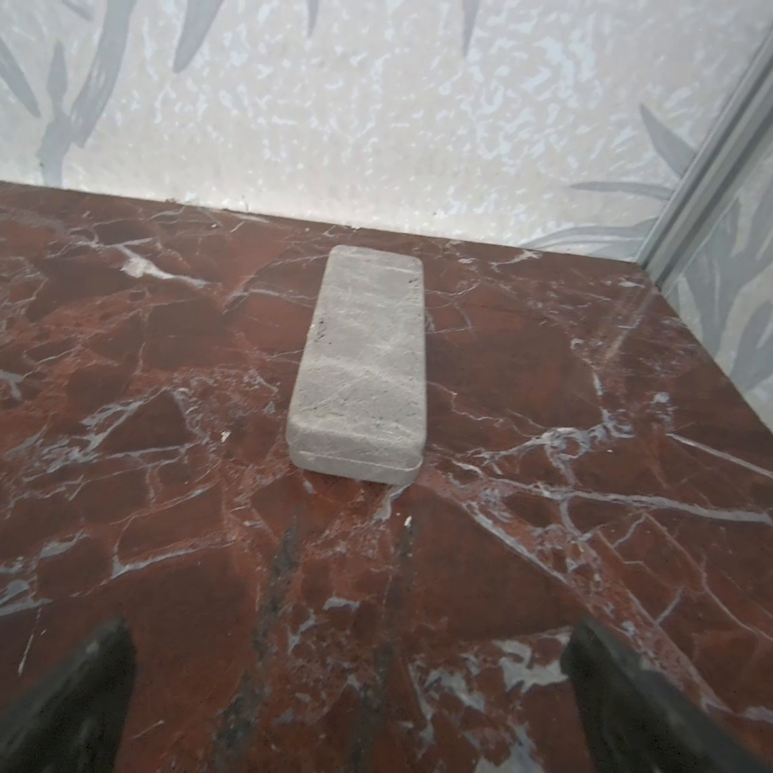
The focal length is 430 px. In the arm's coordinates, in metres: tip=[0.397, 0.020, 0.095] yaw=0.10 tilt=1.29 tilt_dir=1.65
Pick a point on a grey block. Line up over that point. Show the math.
Grey block: at (361, 360)
Spot straight below the gripper: (324, 733)
Error right in the image ≈ 0.009 m
Error up in the image ≈ 0.143 m
Image right, in the arm's axes = (cos(yaw), sin(yaw)) = (cos(0.10), sin(0.10)) = (0.995, 0.100)
Image up, in the arm's axes = (-sin(yaw), cos(yaw)) = (-0.100, 0.995)
Move = error right × image right + error up × image up = 0.009 × (0.995, 0.100) + 0.143 × (-0.100, 0.995) = (-0.005, 0.143) m
Goal = tip + move = (0.397, 0.020) + (-0.005, 0.143) = (0.392, 0.163) m
Length of the move = √((-0.005)² + 0.143²) = 0.143 m
Lined up before the move (within 0.02 m)? 0.143 ≥ 0.02, so no
